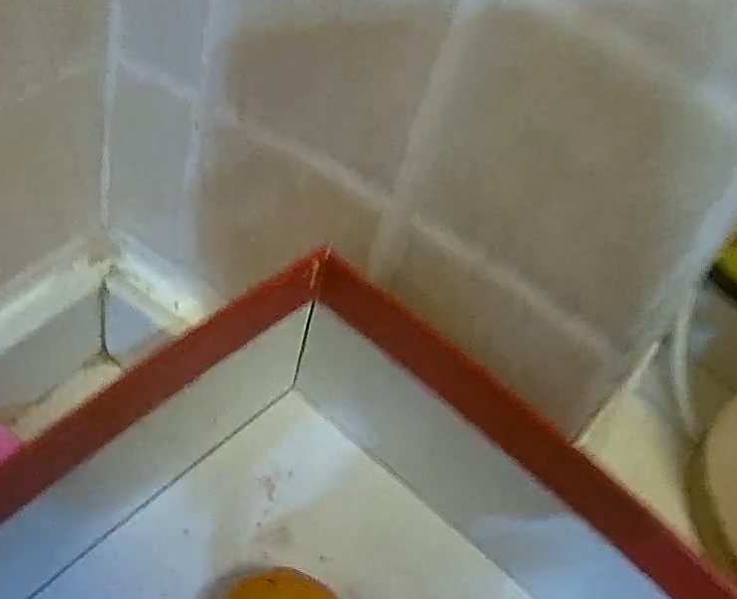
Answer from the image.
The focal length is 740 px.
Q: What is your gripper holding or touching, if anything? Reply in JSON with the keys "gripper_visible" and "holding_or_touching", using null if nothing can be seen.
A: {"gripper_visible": false, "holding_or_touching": null}
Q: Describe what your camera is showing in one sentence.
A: A corner of a white box with a red rim is seen up close against a tiled surface, with part of a rounded orange object inside it and a few partly visible objects around the edges.
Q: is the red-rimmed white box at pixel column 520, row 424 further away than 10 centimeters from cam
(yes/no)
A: Yes.
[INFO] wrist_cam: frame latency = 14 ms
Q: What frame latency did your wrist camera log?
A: The logged frame latency was 14 ms.
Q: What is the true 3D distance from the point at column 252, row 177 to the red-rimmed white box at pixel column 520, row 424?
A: Approx. 11.1 centimeters.
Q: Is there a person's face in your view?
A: No, there isn't.
